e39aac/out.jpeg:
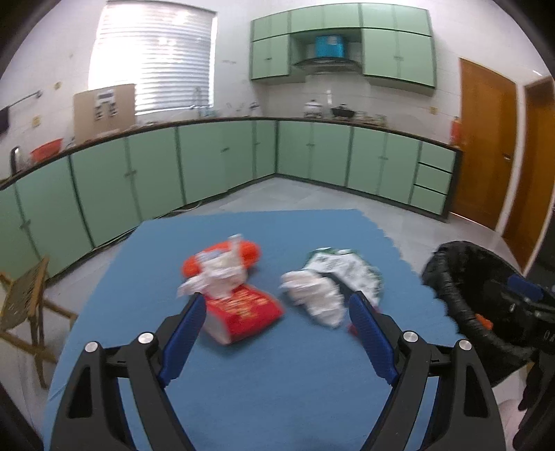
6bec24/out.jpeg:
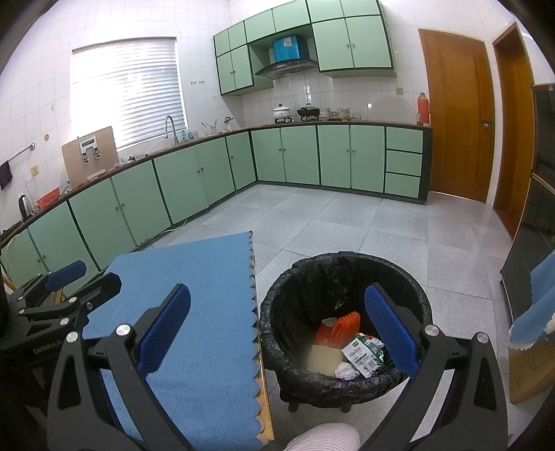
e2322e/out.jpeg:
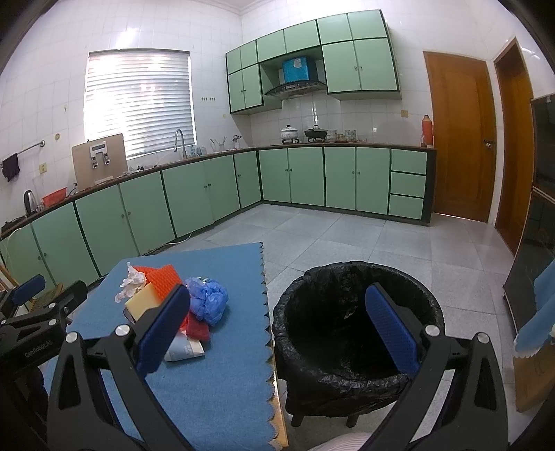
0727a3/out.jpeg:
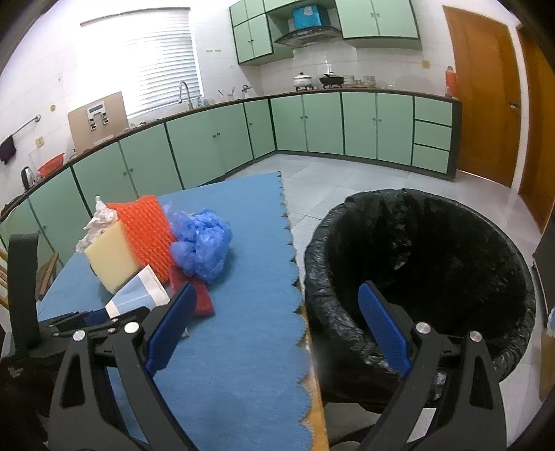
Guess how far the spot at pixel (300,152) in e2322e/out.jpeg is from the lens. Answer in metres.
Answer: 2.247 m
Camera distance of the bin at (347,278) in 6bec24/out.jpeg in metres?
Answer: 0.488 m
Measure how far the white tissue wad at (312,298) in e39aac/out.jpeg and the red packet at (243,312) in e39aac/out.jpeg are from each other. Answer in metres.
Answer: 0.082 m
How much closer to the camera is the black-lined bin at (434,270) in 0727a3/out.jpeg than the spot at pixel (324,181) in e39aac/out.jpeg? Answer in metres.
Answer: 1.956 m
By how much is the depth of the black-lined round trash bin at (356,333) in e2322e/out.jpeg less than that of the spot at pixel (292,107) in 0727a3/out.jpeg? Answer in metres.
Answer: 1.609 m
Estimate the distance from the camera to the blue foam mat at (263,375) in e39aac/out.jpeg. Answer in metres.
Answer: 0.179 m
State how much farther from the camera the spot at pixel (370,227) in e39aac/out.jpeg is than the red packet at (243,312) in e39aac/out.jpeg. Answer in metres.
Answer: 0.230 m
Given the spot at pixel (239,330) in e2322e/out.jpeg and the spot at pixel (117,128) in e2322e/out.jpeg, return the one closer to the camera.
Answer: The spot at pixel (239,330) in e2322e/out.jpeg
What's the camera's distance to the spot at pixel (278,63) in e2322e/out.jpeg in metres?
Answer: 2.169 m
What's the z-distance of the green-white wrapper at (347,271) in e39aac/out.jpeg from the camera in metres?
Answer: 0.267 m
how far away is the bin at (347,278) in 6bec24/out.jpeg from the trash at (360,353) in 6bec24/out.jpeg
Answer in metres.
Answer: 0.192 m
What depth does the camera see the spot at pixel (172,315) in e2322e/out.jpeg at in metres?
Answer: 0.086 m
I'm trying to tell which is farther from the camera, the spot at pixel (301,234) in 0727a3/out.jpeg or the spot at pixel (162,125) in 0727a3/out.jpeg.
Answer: The spot at pixel (162,125) in 0727a3/out.jpeg
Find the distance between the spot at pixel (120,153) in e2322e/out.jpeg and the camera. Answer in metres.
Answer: 1.409 m
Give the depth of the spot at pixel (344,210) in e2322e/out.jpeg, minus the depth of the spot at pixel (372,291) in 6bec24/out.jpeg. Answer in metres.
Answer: 2.099 m
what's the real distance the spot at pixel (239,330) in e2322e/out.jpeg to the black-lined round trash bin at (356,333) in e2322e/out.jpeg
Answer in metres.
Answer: 0.303 m
